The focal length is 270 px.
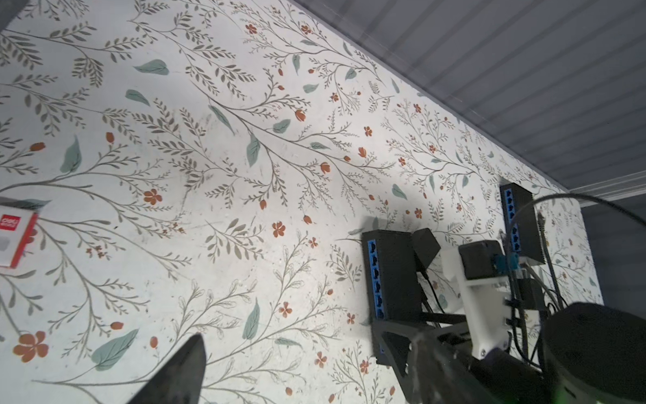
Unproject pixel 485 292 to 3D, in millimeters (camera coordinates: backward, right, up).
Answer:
(-264, 149, -78)

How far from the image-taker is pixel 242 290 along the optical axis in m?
0.27

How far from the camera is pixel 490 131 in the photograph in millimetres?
658

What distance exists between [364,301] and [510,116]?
0.53 meters

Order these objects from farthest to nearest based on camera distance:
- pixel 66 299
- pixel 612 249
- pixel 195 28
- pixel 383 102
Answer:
pixel 612 249 → pixel 383 102 → pixel 195 28 → pixel 66 299

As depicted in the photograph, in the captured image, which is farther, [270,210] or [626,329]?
[270,210]

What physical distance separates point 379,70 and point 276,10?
195 millimetres

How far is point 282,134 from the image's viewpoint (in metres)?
0.34

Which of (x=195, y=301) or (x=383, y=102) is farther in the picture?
(x=383, y=102)

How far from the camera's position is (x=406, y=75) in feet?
1.81

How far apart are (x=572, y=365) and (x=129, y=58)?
1.376 ft

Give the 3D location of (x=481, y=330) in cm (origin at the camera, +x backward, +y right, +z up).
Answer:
(-24.8, 13.6, -10.4)

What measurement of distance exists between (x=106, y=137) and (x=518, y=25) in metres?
0.58

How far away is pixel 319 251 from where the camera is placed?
327mm

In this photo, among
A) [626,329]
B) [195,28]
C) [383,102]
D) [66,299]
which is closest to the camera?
[626,329]

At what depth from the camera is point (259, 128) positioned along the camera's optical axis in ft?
1.08

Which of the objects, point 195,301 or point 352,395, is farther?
point 352,395

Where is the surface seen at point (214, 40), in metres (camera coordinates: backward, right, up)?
(-0.327, -0.134, 0.187)

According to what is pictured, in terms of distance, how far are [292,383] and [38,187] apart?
0.27 meters

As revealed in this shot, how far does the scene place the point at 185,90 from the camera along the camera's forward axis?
29.2 cm

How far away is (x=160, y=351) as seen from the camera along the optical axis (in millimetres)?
226

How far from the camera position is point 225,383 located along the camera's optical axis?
245mm

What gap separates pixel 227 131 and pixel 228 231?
10.8cm
